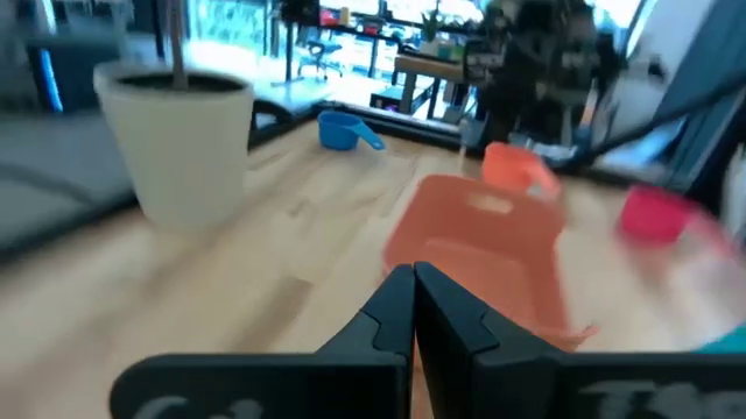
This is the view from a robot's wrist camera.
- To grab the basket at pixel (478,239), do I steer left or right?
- right
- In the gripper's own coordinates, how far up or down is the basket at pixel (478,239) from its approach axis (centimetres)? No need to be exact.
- 11 centimetres down
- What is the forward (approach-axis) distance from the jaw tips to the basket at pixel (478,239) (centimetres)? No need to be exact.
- 27 centimetres
